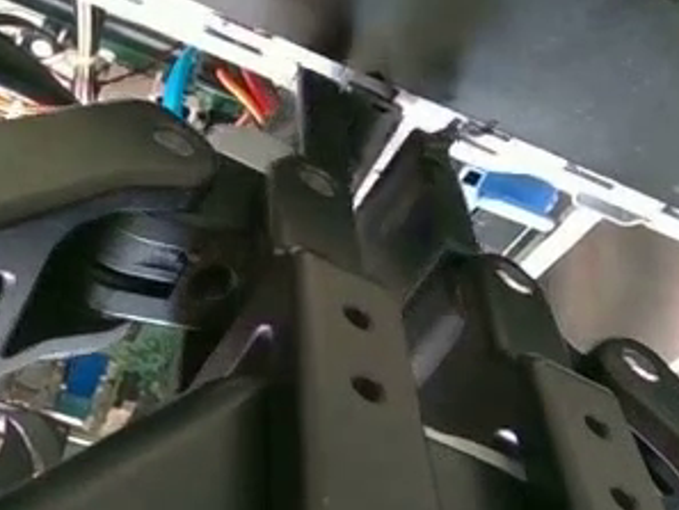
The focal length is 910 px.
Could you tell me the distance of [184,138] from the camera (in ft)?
0.377

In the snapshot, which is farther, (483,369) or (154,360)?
(154,360)

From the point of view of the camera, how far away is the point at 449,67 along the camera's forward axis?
0.148 m

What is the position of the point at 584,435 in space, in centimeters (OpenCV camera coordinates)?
(2.4, 1.8, 9.2)

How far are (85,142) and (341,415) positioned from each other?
45 millimetres

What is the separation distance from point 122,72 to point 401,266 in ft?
0.807

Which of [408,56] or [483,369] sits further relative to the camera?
[408,56]

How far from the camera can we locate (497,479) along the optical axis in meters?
0.091

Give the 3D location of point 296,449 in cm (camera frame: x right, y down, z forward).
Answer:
(-0.4, 1.6, 7.4)

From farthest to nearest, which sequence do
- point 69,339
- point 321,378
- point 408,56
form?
point 408,56 > point 69,339 > point 321,378

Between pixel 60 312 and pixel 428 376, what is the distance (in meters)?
0.048

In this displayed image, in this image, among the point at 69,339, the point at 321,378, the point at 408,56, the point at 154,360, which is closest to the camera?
the point at 321,378

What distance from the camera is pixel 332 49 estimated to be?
0.482ft

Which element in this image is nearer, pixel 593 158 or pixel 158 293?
pixel 158 293

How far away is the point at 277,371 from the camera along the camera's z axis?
0.281 ft

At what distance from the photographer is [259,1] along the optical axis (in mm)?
141

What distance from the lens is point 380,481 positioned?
0.073m

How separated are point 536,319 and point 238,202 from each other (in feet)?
0.135

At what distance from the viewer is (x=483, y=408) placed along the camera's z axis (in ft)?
0.346

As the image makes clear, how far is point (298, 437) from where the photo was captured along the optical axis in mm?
75

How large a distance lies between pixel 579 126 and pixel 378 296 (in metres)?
0.074

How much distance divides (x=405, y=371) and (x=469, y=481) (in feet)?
0.040

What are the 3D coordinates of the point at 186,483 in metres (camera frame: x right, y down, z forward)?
(-0.012, 0.018, 0.072)
